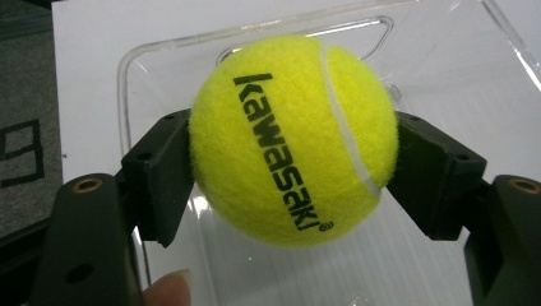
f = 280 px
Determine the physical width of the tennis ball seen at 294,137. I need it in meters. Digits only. 0.066
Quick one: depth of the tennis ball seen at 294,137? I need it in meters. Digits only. 0.075
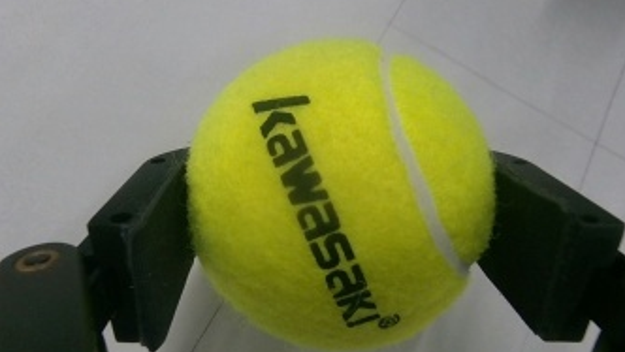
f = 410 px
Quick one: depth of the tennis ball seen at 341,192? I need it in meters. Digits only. 0.074
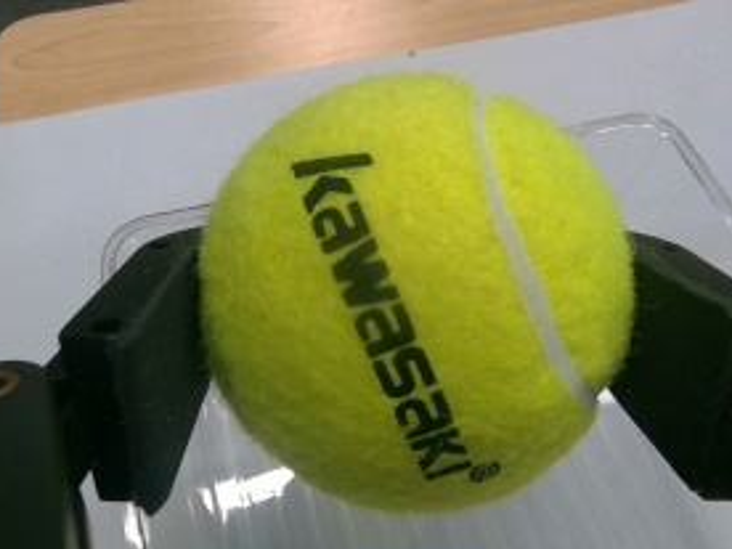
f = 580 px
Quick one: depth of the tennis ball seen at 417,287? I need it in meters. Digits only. 0.075
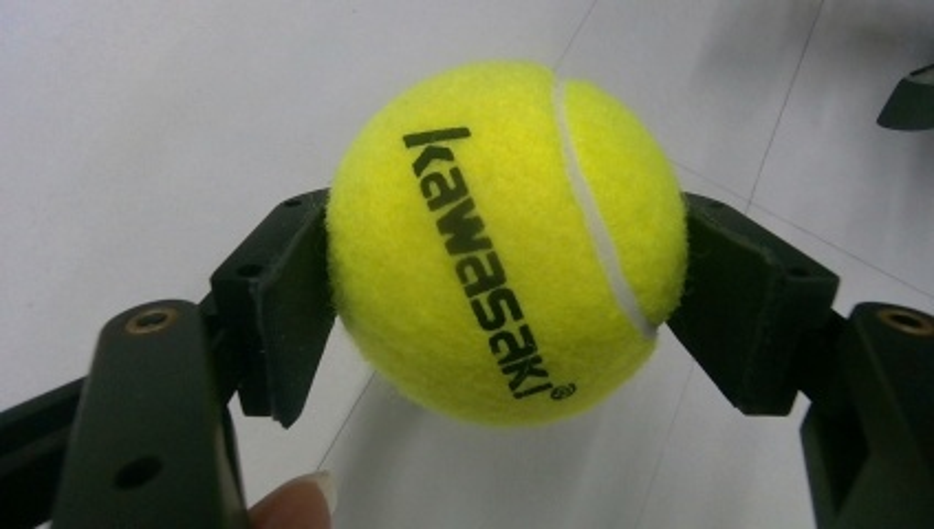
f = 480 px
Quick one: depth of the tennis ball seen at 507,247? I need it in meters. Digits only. 0.076
